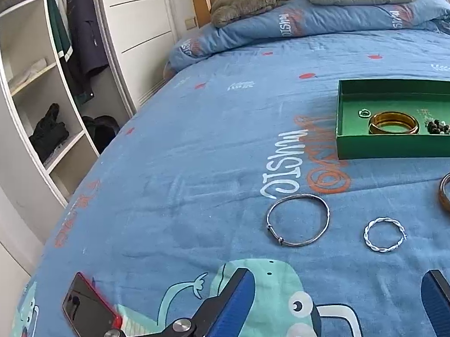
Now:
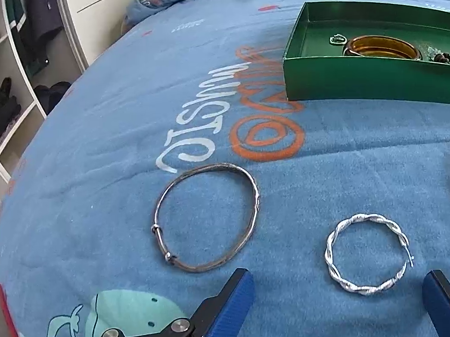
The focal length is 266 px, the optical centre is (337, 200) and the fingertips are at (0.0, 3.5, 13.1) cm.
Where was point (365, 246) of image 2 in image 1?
[383, 232]
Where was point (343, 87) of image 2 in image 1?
[370, 152]
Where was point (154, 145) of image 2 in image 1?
[254, 182]
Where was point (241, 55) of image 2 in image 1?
[299, 123]
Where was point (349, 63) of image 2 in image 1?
[374, 139]
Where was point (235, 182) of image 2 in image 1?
[314, 204]
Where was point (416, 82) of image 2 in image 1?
[413, 146]
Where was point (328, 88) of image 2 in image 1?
[361, 153]
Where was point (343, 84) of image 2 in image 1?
[370, 150]
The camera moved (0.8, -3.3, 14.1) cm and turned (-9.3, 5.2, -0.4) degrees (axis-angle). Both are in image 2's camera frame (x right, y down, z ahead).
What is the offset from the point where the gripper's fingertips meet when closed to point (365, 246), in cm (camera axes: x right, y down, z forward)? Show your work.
Same point in image 1: (383, 232)
Lens distortion: small
Without the rotation = (383, 232) rotated by (9.3, -5.2, 0.4) degrees = (358, 189)
Shift in y = 189 - 246 = -57 px
Pixels from centre = 189 - 200 = -11 px
Depth = (focal length · move down - pixels from centre · move ahead) / shift = (266 · (-3.3) - (-11) · 14.1) / (-57) = (-877.8 - (-155.1)) / (-57) = -722.7 / (-57) = 12.7 cm
Right of the camera = (x - centre x) · depth / focal length = (365 - 337) · 12.7 / 266 = 1.3 cm
Down from the camera = (y - centre y) · depth / focal length = (246 - 200) · 12.7 / 266 = 2.2 cm
From the fingertips = (right, down, depth) - fingertips = (1.3, 2.2, 12.7) - (0.0, 3.5, 13.1) = (1.3, -1.3, -0.4) cm
Between the fingers? maybe
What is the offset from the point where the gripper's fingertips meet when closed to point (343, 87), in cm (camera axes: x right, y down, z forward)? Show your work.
Same point in image 1: (370, 152)
Lens distortion: too large to triangulate
Depth ≈ 18.1 cm
Right of the camera ≈ 0.4 cm
Down from the camera ≈ -8.2 cm
From the fingertips = (right, down, depth) - fingertips = (0.4, -8.2, 18.1) - (0.0, 3.5, 13.1) = (0.4, -11.7, 5.0) cm
Between the fingers? no
